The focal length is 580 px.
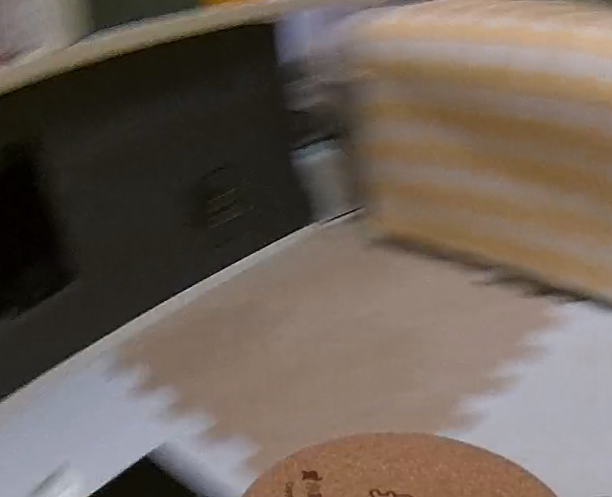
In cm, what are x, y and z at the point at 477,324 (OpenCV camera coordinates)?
(13.9, 6.1, 46.0)

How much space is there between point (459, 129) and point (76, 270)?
359 mm

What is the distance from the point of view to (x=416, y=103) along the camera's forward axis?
20.00 inches

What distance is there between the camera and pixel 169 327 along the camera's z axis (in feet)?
1.74

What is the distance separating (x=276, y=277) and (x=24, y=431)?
28.6 cm

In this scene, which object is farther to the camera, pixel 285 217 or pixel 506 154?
pixel 285 217

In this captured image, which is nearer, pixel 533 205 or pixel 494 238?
pixel 533 205

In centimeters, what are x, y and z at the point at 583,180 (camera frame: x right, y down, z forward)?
(21.0, -5.9, 41.6)

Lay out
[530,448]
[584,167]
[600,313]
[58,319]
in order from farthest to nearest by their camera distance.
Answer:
[58,319]
[600,313]
[584,167]
[530,448]

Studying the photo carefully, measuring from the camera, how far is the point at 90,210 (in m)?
0.51

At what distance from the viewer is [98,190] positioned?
507 millimetres

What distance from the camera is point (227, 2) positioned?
0.59 meters

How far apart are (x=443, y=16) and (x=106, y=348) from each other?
1.388 feet

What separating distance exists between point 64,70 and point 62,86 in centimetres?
2.7

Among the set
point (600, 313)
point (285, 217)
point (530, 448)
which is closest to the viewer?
point (530, 448)

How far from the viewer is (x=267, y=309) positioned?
532mm

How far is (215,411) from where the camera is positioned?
0.41 m

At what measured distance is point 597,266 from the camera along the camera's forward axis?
0.44 meters

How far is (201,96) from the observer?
0.56m

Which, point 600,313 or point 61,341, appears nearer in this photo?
point 600,313

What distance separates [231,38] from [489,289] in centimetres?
35.2

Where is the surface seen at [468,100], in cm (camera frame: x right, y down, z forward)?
(12.9, -12.6, 46.3)

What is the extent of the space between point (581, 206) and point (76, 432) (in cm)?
43.4
